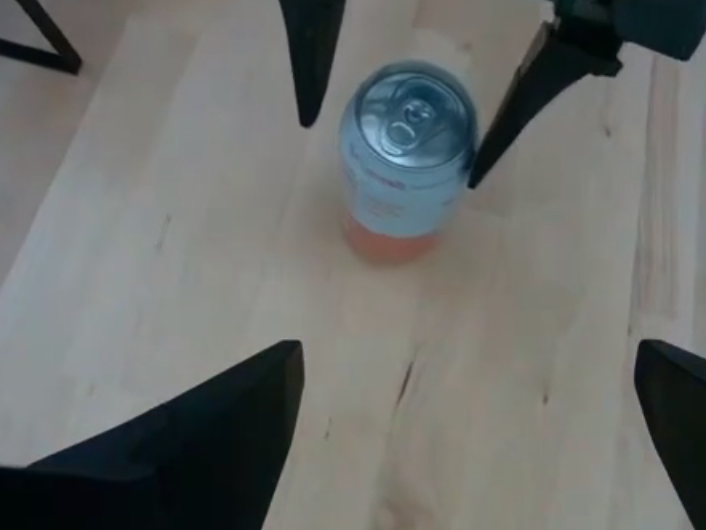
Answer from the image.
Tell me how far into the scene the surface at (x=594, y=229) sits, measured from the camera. 34.0 cm
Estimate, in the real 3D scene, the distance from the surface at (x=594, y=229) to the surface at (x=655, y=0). 20.8 cm
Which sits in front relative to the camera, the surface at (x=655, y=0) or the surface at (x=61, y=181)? the surface at (x=655, y=0)
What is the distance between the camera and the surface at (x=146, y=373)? 30.9 cm
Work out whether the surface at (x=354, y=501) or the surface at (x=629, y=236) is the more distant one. the surface at (x=629, y=236)
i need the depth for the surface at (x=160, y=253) 32.9 cm
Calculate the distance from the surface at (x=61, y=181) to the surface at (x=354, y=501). 26.1 cm
